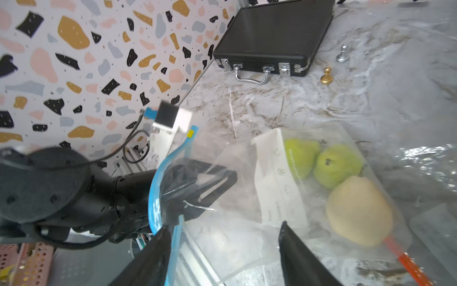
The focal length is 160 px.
> If a robot asked for the item further right, in the camera's view, chose wrongly, which did it take, the orange stick at (405, 262) or the gold pawn at (326, 76)?
the gold pawn
> Switching this landscape shot to portrait by rotating it 90 degrees to the right, is the gold pawn at (326, 76) below or above the orange stick at (405, 262)?
above
> Is the pixel column number of the blue zip strip at (154, 195) higher than that of the image's centre column?
no
> For a person standing where the camera is and facing the same way, which hand, left or right, is nearer to the blue zip strip at (154, 195)?
left
> Which fits the blank to make this true, farther from or closer to: 'the orange stick at (405, 262) is ___ the camera than the gold pawn at (326, 76)'?
closer to
> Suppose both were swapped for identical balls at the same spots. Which ball would appear tinier, the gold pawn at (326, 76) or the blue zip strip at (154, 195)?
the gold pawn
